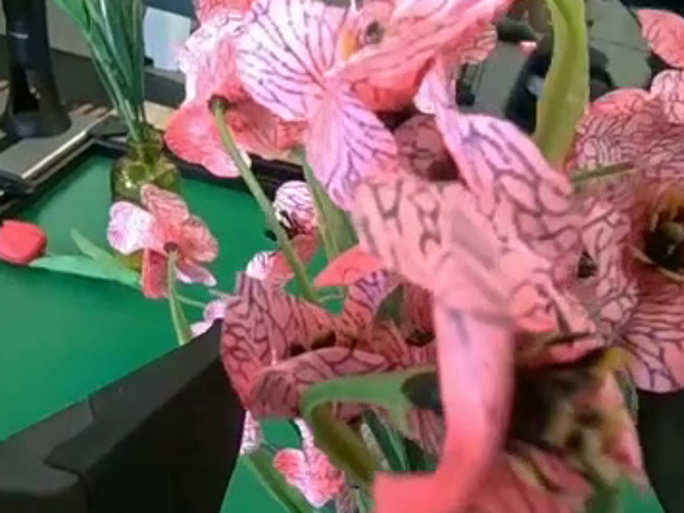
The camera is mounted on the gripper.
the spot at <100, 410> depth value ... 0.074 meters
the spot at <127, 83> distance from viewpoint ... 0.541 meters
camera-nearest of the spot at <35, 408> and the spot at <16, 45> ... The spot at <35, 408>
